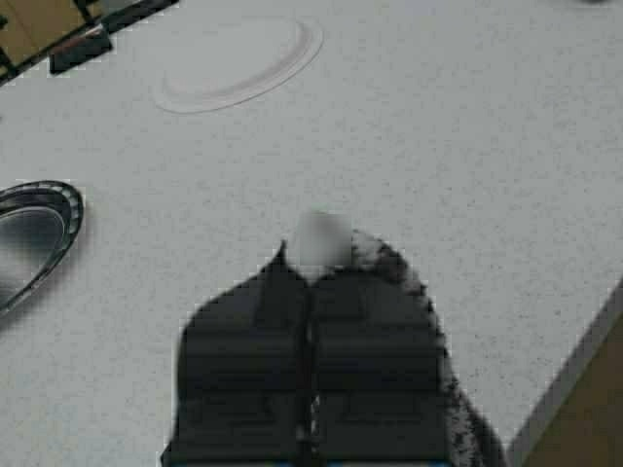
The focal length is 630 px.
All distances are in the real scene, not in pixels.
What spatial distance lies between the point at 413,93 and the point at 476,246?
20.4 centimetres

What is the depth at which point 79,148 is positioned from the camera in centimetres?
66.8

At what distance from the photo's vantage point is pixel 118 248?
0.506 meters

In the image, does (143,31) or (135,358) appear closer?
(135,358)

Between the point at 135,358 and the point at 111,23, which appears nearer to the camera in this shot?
the point at 135,358

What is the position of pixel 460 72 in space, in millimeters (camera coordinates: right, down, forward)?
(111, -131, 555)

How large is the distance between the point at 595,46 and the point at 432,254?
261 millimetres

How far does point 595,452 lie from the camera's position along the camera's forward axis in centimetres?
43.0

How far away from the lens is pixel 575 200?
0.397 m

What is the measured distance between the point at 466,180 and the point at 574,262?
10.7 cm

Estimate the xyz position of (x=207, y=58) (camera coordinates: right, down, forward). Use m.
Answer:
(-0.151, -0.190, 0.738)

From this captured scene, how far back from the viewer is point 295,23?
0.724m

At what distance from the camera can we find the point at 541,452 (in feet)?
1.126

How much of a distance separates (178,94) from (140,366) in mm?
372

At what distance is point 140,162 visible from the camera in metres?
0.602

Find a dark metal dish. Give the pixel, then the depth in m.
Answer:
(29,238), 0.553 m

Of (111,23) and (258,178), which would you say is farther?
(111,23)

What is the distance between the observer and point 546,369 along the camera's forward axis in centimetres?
31.6
